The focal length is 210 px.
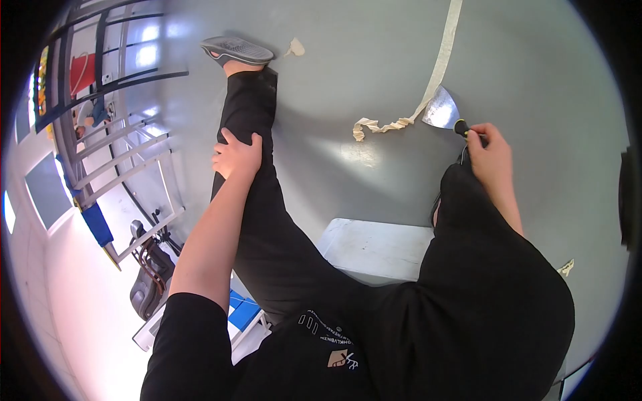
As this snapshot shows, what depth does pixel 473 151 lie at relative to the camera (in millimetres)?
266

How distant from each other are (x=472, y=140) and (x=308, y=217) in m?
0.559

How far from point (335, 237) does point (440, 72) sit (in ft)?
1.649

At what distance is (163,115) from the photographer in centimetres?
94.8

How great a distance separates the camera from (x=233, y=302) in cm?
156.2

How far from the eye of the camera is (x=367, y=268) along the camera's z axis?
17.77 inches

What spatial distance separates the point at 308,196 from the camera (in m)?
0.665

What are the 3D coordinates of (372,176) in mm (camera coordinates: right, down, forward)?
(133, -56, 530)

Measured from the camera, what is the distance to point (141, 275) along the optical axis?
4.845 ft

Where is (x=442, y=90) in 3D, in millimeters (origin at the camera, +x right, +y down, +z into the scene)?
(255, -226, 335)

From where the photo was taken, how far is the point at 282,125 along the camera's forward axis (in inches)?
22.59

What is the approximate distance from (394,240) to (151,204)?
2.776 metres

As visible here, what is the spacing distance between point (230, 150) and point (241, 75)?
0.226 meters

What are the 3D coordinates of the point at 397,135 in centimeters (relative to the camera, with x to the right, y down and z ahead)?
(18.1, -14.9, 45.3)

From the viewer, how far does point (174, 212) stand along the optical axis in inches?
47.10

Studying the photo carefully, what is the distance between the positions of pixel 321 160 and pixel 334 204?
0.145m

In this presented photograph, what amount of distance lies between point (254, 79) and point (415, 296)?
65.7cm

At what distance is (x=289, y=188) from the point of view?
0.685 metres
